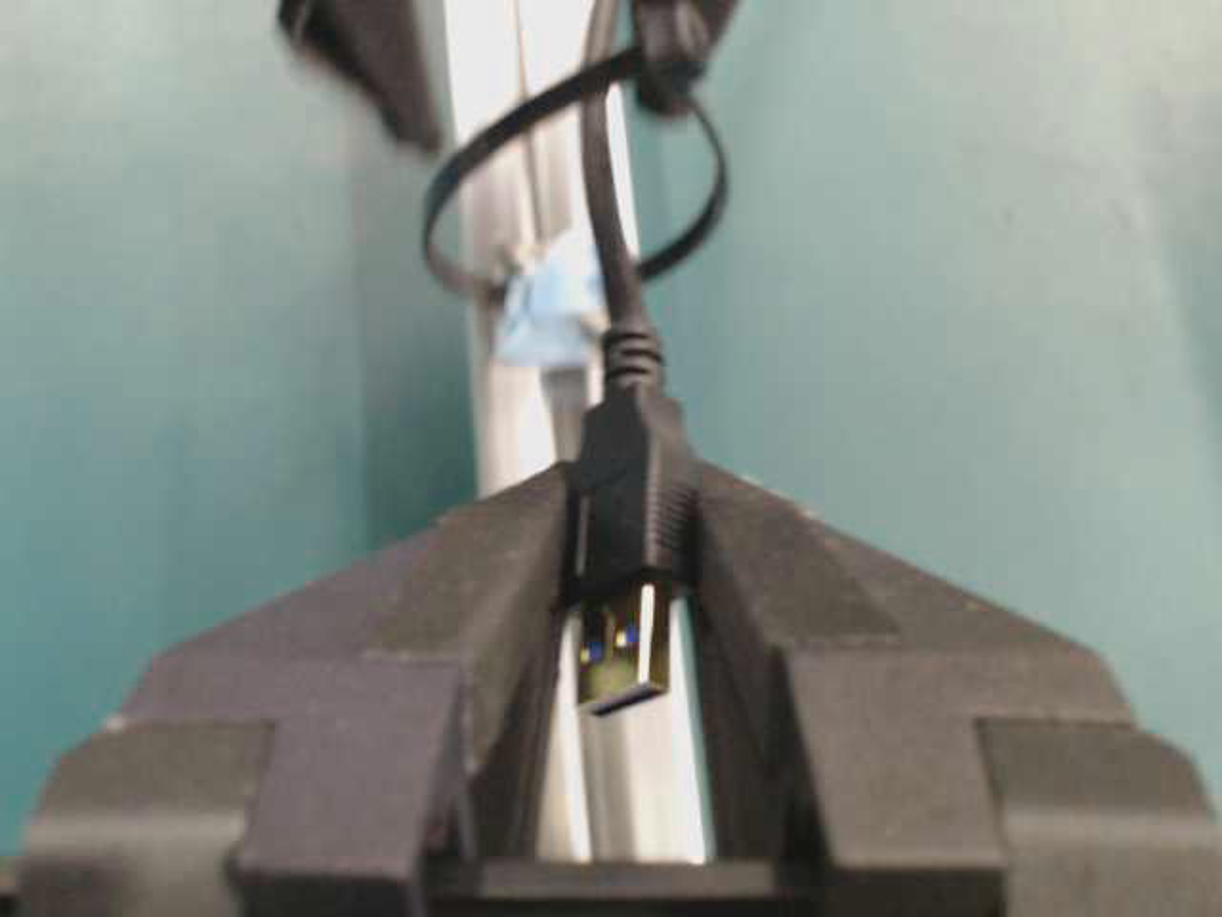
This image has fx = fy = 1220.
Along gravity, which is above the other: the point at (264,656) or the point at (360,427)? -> The point at (264,656)
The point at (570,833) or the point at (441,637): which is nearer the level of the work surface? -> The point at (570,833)
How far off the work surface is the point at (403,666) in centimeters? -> Approximately 14.8 cm
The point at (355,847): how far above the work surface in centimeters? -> Approximately 15.8 cm
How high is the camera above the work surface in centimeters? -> Approximately 21.7 cm
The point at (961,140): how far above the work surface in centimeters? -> Approximately 0.0 cm
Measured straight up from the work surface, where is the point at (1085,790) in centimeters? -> Approximately 15.8 cm
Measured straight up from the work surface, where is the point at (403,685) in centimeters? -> Approximately 14.9 cm
